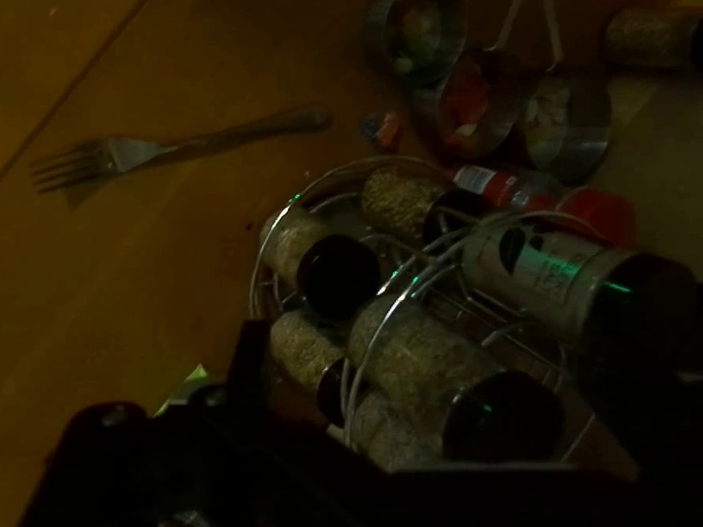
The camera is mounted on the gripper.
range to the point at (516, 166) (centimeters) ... 42
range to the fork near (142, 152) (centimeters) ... 33
